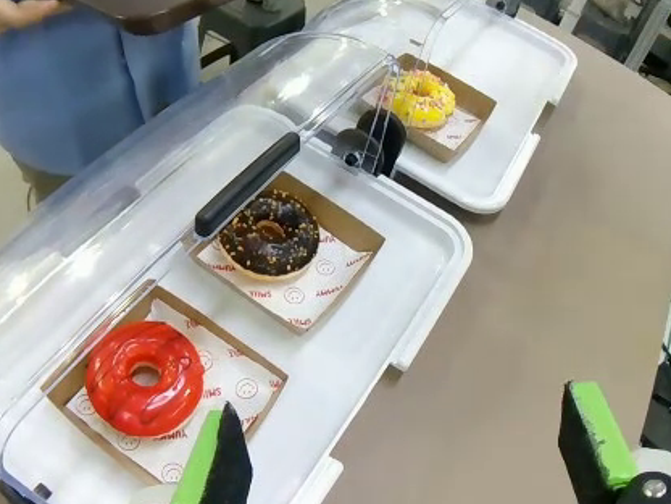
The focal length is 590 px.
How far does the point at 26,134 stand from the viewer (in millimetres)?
611

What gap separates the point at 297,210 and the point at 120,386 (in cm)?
22.9

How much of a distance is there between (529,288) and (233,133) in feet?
1.190

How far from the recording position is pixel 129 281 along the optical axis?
301mm

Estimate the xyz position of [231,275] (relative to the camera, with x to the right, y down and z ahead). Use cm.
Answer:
(-9.0, 2.0, 50.3)

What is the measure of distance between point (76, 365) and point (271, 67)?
0.901ft

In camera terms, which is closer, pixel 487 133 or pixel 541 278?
pixel 541 278

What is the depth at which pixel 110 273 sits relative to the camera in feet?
0.990

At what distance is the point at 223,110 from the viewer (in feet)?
1.303

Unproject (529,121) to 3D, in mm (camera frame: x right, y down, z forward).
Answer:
(255, -170, 728)

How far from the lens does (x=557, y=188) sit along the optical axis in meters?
0.690

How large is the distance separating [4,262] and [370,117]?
1.254 ft

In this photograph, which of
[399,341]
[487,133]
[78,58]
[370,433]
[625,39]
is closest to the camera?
[370,433]

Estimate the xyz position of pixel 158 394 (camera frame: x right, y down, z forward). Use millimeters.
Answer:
(-130, 106, 411)

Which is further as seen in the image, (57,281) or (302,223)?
(302,223)

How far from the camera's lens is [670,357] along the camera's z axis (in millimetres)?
744

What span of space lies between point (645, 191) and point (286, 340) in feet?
1.809

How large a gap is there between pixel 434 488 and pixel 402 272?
0.207 metres

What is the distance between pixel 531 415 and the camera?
0.501 m

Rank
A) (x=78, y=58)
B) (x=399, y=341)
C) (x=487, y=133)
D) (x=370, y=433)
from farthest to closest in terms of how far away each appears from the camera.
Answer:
(x=487, y=133) > (x=78, y=58) > (x=399, y=341) > (x=370, y=433)

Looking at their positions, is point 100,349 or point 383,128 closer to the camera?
point 100,349

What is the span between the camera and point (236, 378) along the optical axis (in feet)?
1.479

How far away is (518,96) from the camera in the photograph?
774 mm
